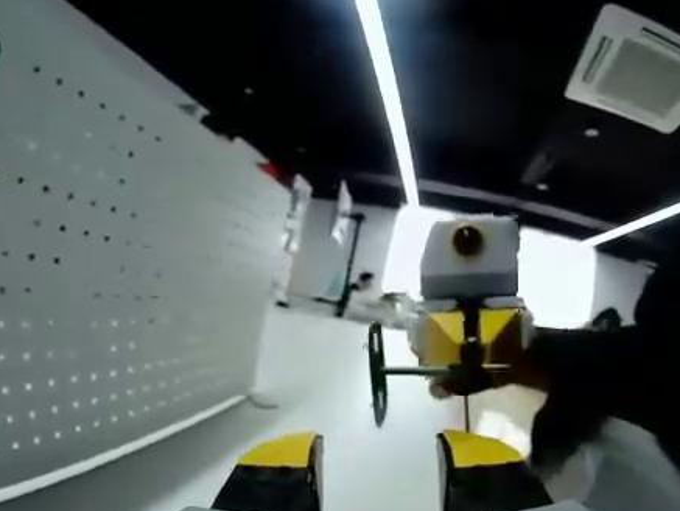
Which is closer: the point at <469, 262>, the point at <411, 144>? The point at <469, 262>
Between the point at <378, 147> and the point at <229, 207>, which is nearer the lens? The point at <229, 207>
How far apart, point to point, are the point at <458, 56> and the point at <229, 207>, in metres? 2.51 m
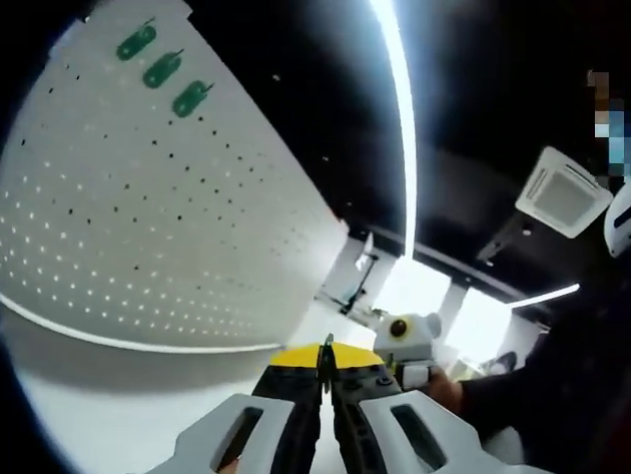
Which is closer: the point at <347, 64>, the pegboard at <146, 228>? The pegboard at <146, 228>
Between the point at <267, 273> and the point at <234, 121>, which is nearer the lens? The point at <234, 121>
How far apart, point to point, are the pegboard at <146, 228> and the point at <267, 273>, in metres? 0.24 m
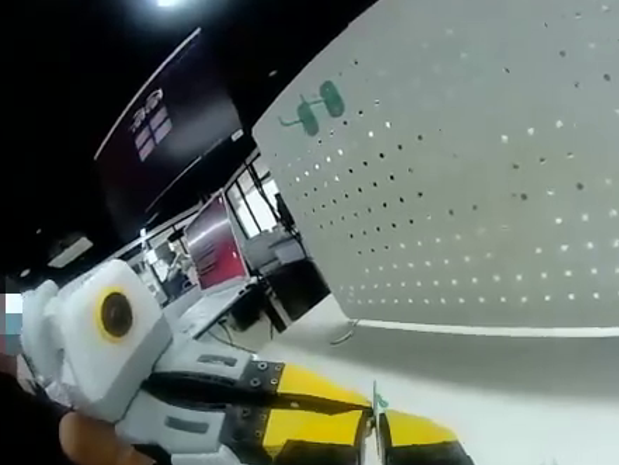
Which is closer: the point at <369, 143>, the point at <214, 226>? The point at <369, 143>
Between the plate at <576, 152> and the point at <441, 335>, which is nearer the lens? The plate at <576, 152>
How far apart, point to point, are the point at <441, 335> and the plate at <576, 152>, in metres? 0.27 m
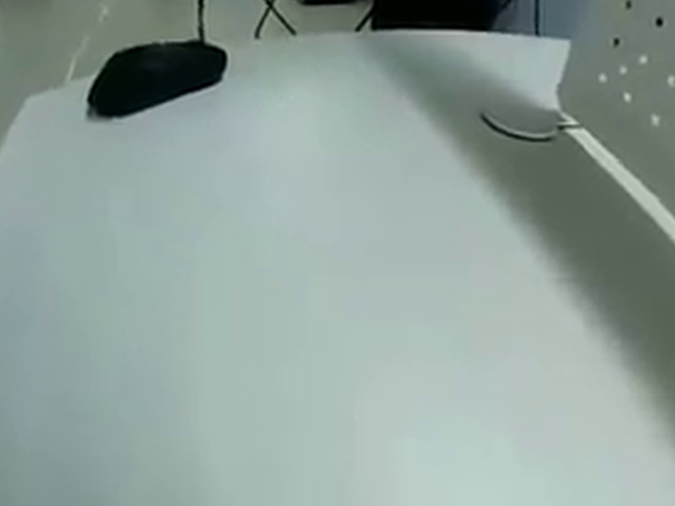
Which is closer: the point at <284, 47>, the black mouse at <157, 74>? The black mouse at <157, 74>
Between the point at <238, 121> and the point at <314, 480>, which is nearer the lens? The point at <314, 480>
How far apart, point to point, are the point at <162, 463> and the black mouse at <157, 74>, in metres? 0.27 m
